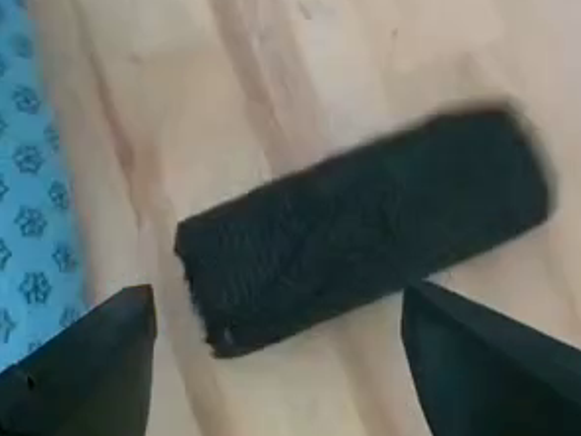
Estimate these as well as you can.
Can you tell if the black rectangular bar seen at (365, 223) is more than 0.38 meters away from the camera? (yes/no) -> No
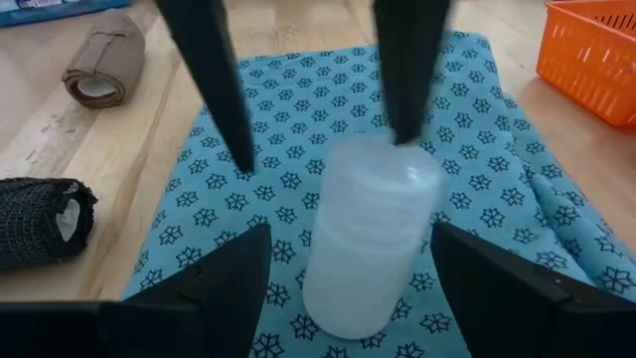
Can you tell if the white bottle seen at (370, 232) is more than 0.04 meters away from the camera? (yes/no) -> Yes
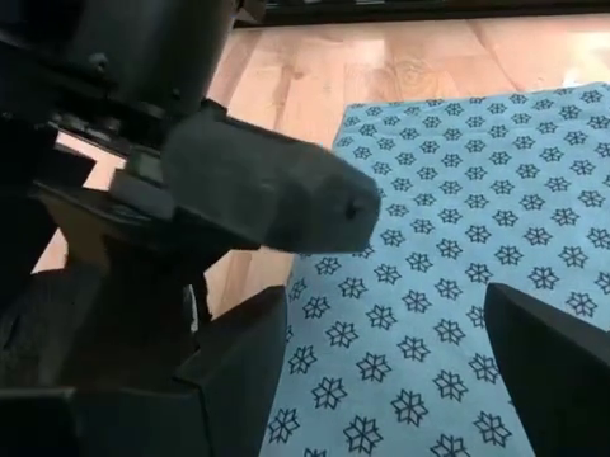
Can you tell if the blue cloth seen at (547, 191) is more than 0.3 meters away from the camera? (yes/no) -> No
